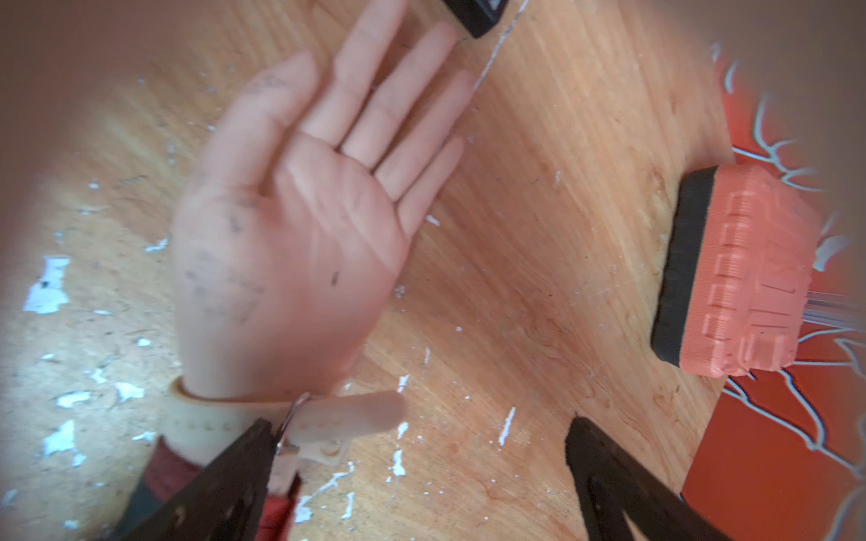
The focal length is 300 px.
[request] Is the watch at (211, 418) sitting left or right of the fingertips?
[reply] Left.
